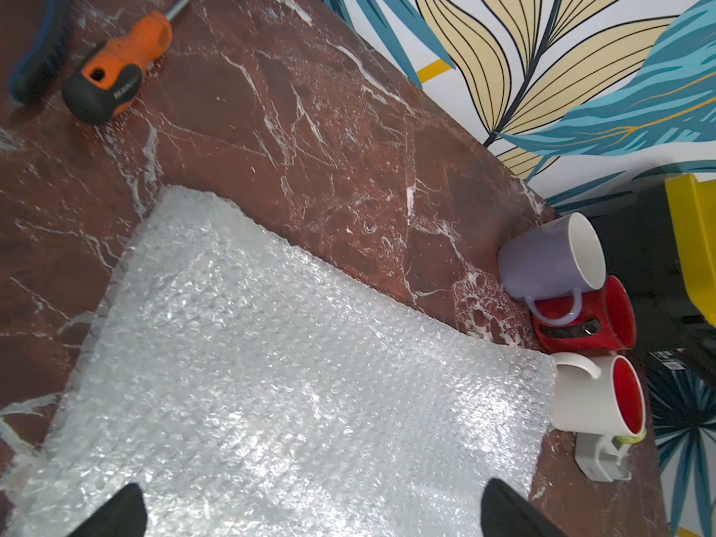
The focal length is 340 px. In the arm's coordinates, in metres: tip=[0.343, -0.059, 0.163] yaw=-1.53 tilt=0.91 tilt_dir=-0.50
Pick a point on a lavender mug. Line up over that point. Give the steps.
Lavender mug: at (551, 261)
Spot straight below the gripper: (187, 447)
Gap right in the image ≈ 0.373 m
Gap up in the image ≈ 0.170 m
Image right, in the arm's axes = (cos(yaw), sin(yaw)) = (cos(-1.53), sin(-1.53)) = (0.041, -0.999)
Image up, in the arm's axes = (-sin(yaw), cos(yaw)) = (0.999, 0.041)
Move = gap right · image right + gap up · image up = 0.373 · (0.041, -0.999) + 0.170 · (0.999, 0.041) = (0.185, -0.366) m
New position = tip + move = (0.343, -0.059) + (0.185, -0.366) = (0.528, -0.425) m
Distance to move = √(0.185² + (-0.366)²) = 0.410 m
Lined up before the move (within 0.02 m)? 0.410 ≥ 0.02, so no
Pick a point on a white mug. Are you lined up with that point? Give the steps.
White mug: at (598, 402)
Spot straight below the gripper: (187, 447)
Gap right in the image ≈ 0.428 m
Gap up in the image ≈ 0.024 m
Image right, in the arm's axes = (cos(yaw), sin(yaw)) = (cos(-1.53), sin(-1.53)) = (0.041, -0.999)
Image up, in the arm's axes = (-sin(yaw), cos(yaw)) = (0.999, 0.041)
Move = gap right · image right + gap up · image up = 0.428 · (0.041, -0.999) + 0.024 · (0.999, 0.041) = (0.042, -0.427) m
New position = tip + move = (0.343, -0.059) + (0.042, -0.427) = (0.385, -0.486) m
Distance to move = √(0.042² + (-0.427)²) = 0.429 m
Lined up (within 0.02 m)? 0.429 ≥ 0.02, so no
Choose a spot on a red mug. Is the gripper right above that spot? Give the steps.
Red mug: at (605, 327)
Spot straight below the gripper: (187, 447)
Gap right in the image ≈ 0.433 m
Gap up in the image ≈ 0.101 m
Image right, in the arm's axes = (cos(yaw), sin(yaw)) = (cos(-1.53), sin(-1.53)) = (0.041, -0.999)
Image up, in the arm's axes = (-sin(yaw), cos(yaw)) = (0.999, 0.041)
Move = gap right · image right + gap up · image up = 0.433 · (0.041, -0.999) + 0.101 · (0.999, 0.041) = (0.119, -0.428) m
New position = tip + move = (0.343, -0.059) + (0.119, -0.428) = (0.462, -0.487) m
Distance to move = √(0.119² + (-0.428)²) = 0.444 m
Lined up (within 0.02 m)? 0.444 ≥ 0.02, so no
